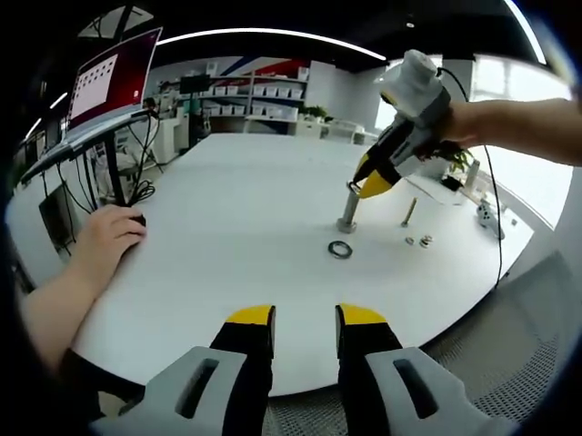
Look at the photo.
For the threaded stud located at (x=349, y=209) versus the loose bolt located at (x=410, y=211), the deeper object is the loose bolt.
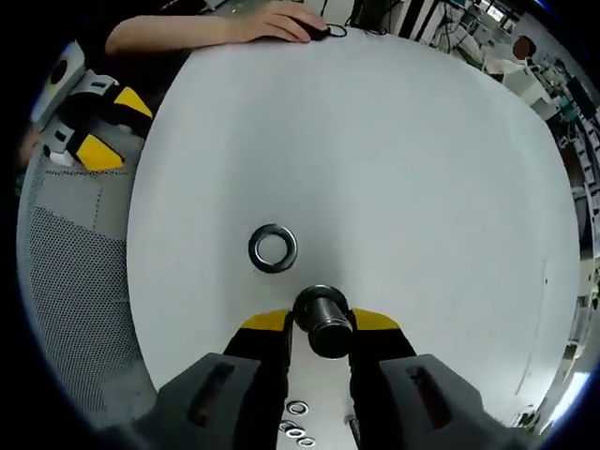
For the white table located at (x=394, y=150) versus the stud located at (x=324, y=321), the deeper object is the white table.
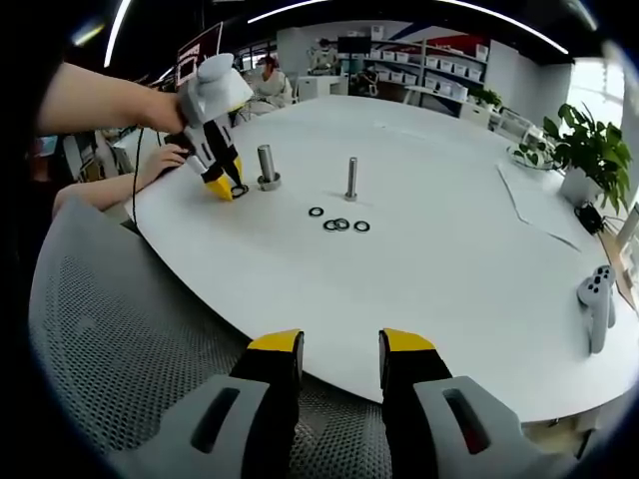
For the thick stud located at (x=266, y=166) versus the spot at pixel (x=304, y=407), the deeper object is the thick stud located at (x=266, y=166).
